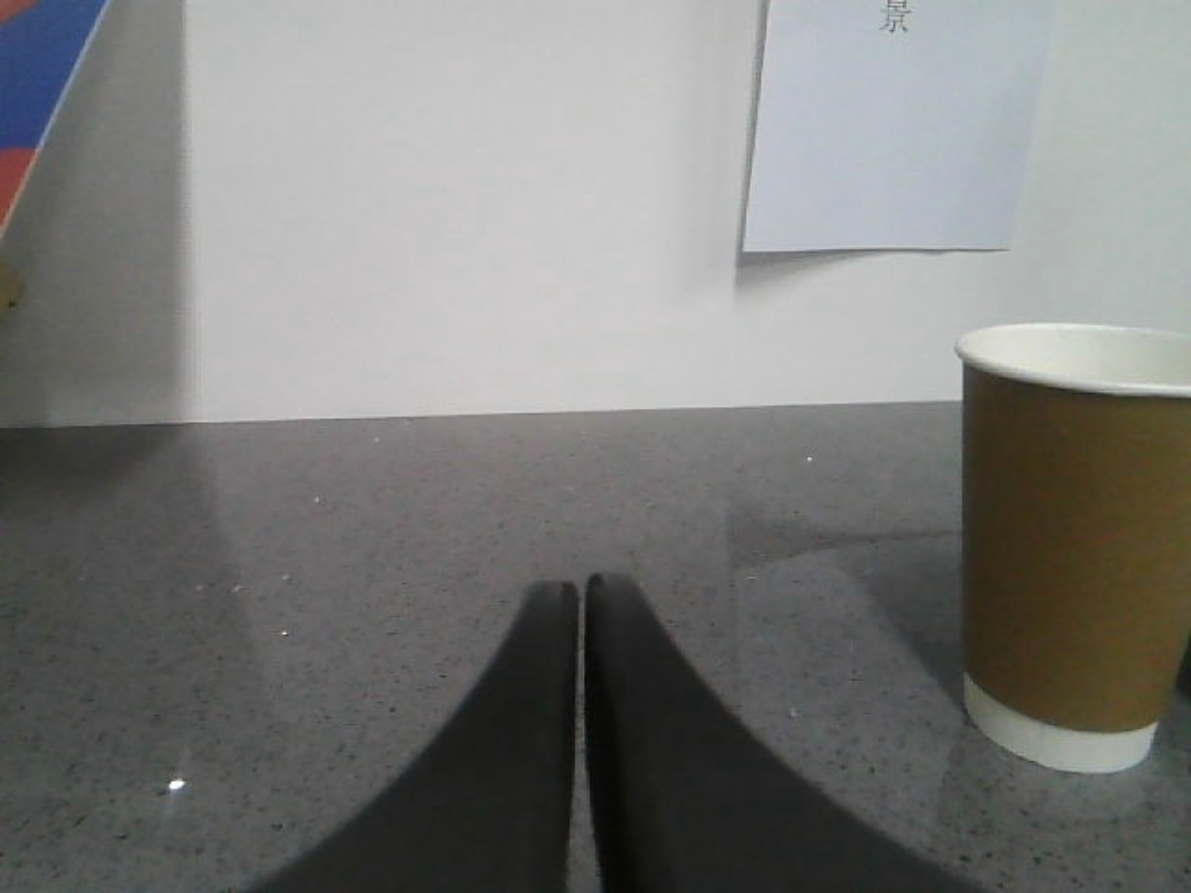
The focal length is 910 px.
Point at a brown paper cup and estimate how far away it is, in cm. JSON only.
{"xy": [1076, 410], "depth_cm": 25.5}
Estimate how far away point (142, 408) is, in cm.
62.9
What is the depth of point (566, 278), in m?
0.632
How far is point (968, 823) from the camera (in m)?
0.270
